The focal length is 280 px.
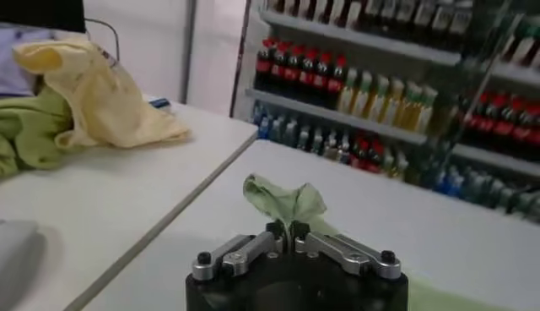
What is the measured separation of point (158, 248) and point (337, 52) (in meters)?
1.512

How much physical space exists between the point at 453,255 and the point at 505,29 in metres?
1.076

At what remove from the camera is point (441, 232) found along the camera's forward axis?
436 millimetres

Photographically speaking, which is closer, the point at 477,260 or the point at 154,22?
the point at 477,260

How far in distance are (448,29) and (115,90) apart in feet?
4.390

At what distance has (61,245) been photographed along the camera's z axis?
0.871 feet

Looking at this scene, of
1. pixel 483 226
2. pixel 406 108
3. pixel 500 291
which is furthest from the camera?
pixel 406 108

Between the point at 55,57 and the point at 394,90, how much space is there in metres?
1.291

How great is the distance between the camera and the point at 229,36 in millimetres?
2164

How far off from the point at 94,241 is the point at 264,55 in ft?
4.137

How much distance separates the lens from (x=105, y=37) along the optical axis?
85.33 inches

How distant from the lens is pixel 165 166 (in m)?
0.436

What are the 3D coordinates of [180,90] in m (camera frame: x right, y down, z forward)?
(-0.734, -0.575, 2.288)

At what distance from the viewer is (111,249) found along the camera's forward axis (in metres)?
0.273

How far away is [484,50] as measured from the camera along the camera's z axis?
3.489 feet

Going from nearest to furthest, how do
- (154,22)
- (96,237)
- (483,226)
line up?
1. (96,237)
2. (483,226)
3. (154,22)

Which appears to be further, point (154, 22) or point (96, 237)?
point (154, 22)

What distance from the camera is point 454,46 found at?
4.000 feet

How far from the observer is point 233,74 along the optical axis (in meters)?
2.259

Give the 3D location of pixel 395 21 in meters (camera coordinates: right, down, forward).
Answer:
(0.555, -0.612, 1.224)

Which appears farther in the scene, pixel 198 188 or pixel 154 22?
pixel 154 22

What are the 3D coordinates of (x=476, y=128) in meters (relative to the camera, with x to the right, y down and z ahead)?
(0.942, -0.145, 1.260)

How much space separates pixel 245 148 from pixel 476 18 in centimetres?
119.8
